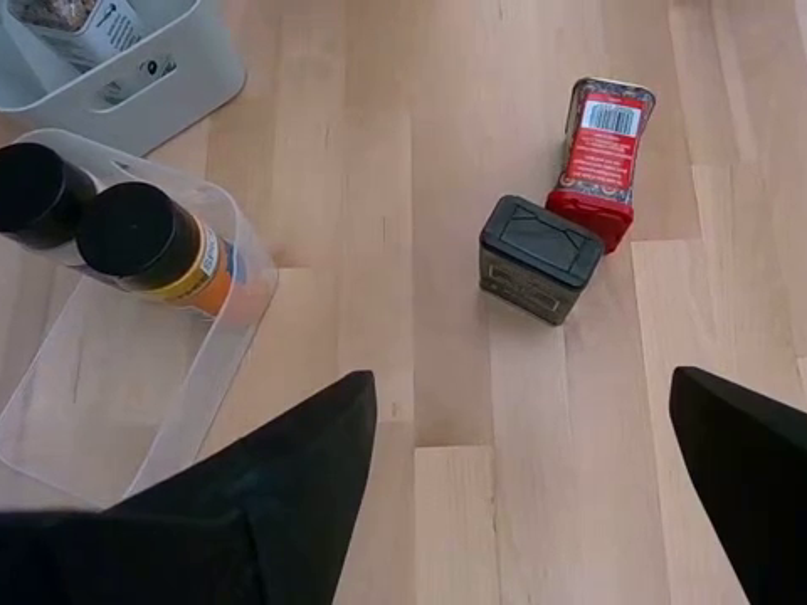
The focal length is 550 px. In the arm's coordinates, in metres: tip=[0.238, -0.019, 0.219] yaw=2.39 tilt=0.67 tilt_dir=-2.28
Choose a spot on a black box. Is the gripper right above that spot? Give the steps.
Black box: pixel (542, 252)
Going straight down, the gripper lands at: (500, 449)
Offset right in the picture ≈ 0.020 m
Offset up in the picture ≈ 0.088 m
Picture right, in the arm's axes = (cos(yaw), sin(yaw)) = (cos(2.39), sin(2.39)) = (-0.731, 0.683)
Picture up, in the arm's axes = (-sin(yaw), cos(yaw)) = (-0.683, -0.731)
Move = offset right · picture right + offset up · picture up = 0.020 · (-0.731, 0.683) + 0.088 · (-0.683, -0.731) = (-0.075, -0.051) m
New position = tip + move = (0.238, -0.019) + (-0.075, -0.051) = (0.163, -0.070) m
Length of the move = √((-0.075)² + (-0.051)²) = 0.091 m
Lined up (within 0.02 m)? 0.091 ≥ 0.02, so no
